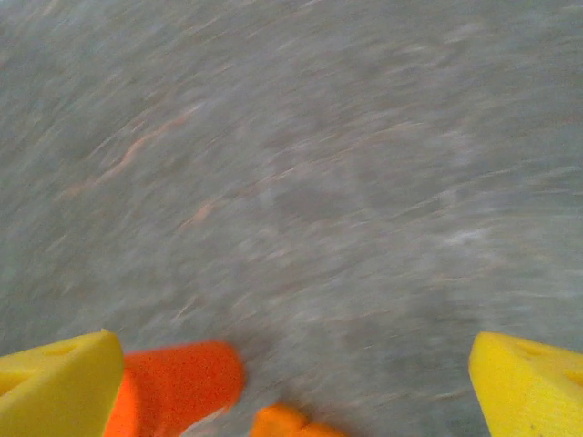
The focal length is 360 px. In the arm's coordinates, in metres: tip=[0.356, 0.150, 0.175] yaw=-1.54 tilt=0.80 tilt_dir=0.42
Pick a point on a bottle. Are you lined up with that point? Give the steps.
Bottle: at (178, 382)
Where the gripper would land if lowered vertically: (382, 329)
Gap right in the picture ≈ -0.102 m
Gap up in the picture ≈ -0.027 m
Picture right, in the arm's axes = (cos(yaw), sin(yaw)) = (cos(-1.54), sin(-1.54)) = (0.031, -1.000)
Picture up, in the arm's axes = (-sin(yaw), cos(yaw)) = (1.000, 0.031)
Move = gap right × picture right + gap up × picture up = -0.102 × (0.031, -1.000) + (-0.027) × (1.000, 0.031) = (-0.030, 0.101) m
New position = tip + move = (0.356, 0.150) + (-0.030, 0.101) = (0.326, 0.251) m
Length of the move = √((-0.030)² + 0.101²) = 0.105 m
Lined up (within 0.02 m)? 0.105 ≥ 0.02, so no
